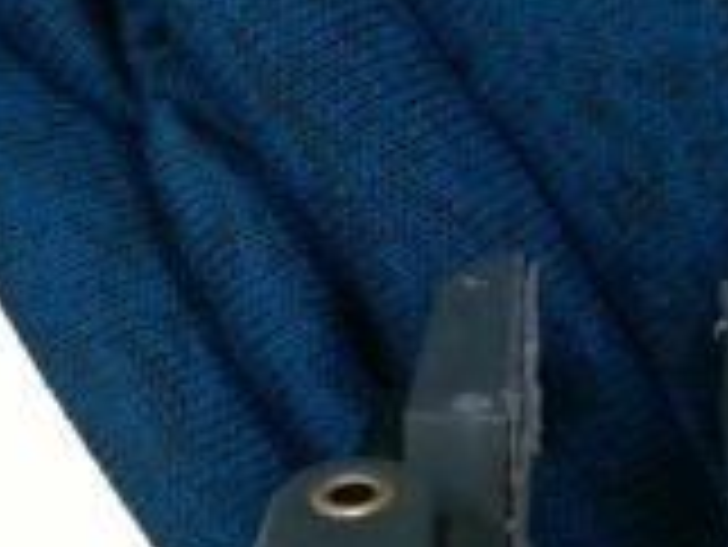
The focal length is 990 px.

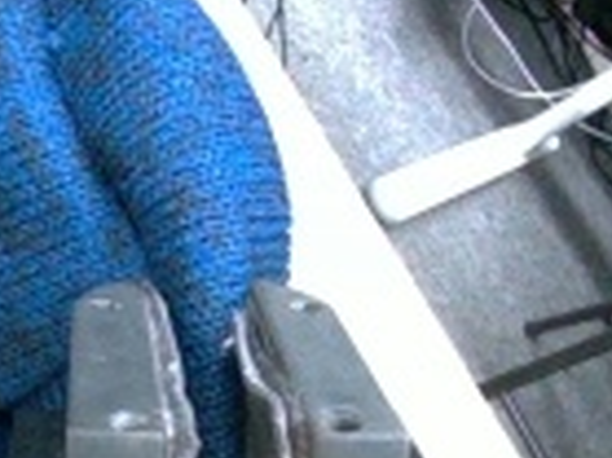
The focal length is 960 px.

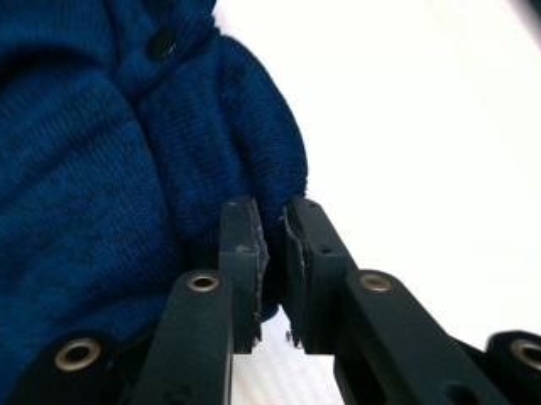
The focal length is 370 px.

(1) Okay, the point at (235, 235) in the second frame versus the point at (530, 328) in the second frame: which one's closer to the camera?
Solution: point at (235, 235) in the second frame
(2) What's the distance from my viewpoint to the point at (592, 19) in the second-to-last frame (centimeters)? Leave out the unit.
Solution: 200.5
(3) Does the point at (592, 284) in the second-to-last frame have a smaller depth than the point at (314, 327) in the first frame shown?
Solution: no
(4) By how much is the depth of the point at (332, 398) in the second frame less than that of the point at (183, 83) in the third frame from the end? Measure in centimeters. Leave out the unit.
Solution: 2.5
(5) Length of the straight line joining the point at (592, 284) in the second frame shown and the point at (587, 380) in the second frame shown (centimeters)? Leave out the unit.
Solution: 19.6
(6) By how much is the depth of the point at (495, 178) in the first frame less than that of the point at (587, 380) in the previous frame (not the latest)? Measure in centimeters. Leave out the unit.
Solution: 151.1
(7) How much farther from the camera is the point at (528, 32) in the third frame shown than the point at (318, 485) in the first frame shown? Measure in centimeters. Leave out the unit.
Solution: 22.4
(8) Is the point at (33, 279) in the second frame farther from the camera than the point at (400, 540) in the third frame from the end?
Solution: yes
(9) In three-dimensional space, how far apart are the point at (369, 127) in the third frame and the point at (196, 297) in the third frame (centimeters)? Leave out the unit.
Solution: 18.7
